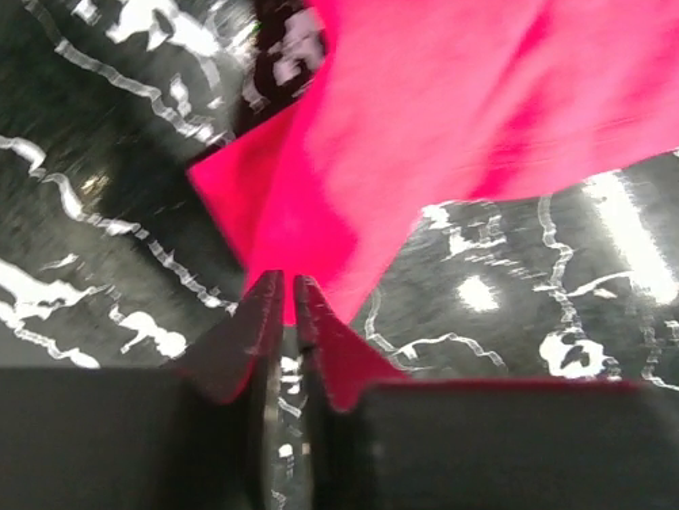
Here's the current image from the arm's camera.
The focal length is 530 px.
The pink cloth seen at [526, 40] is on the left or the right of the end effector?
right
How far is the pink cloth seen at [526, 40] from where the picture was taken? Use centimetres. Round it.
18
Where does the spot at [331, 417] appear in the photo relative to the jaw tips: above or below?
below
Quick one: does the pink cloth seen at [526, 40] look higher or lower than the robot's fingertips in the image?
higher
